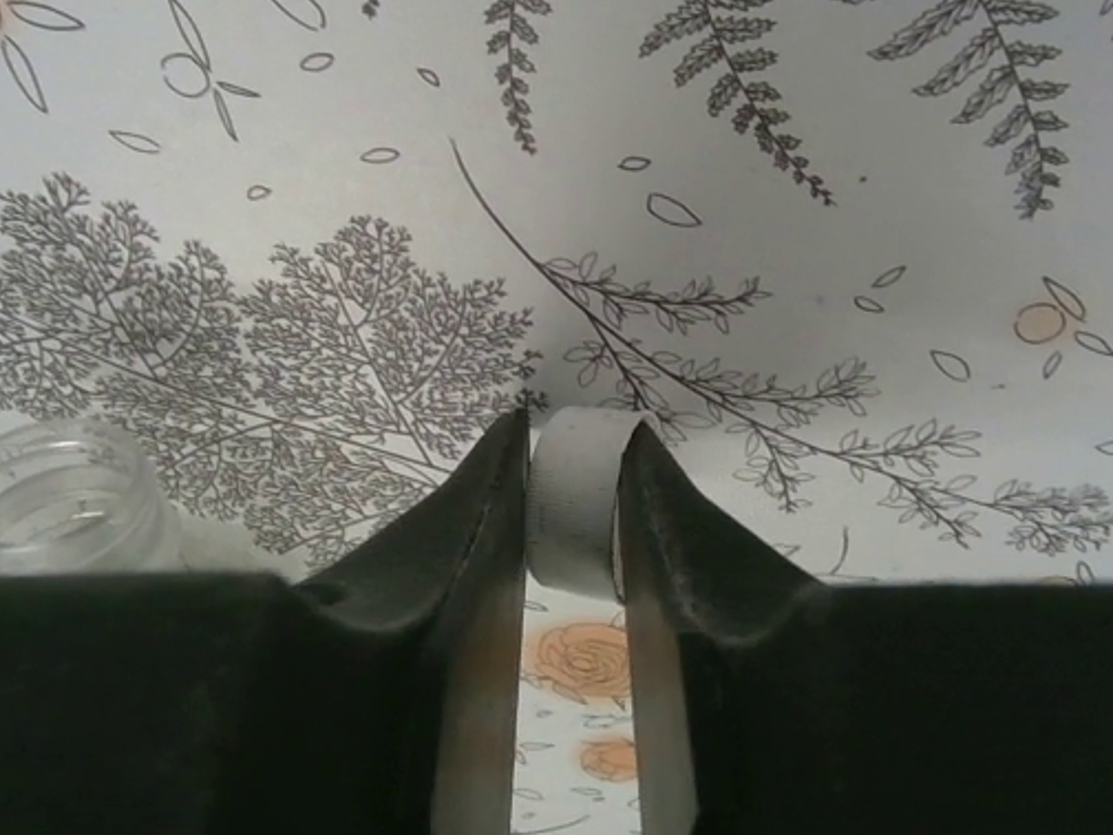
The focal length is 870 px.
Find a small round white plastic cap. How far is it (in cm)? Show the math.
Location: (581, 506)
Endpoints: (568, 590), (589, 408)
Size in the image = sqrt((589 - 568)^2 + (590 - 408)^2) = 183 px
Real size: about 3.0 cm
Depth = focal length * real size / size in the image = 870 * 3.0 / 183 = 14.3 cm
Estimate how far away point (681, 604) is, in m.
0.071
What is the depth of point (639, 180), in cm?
12.6
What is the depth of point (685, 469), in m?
0.156
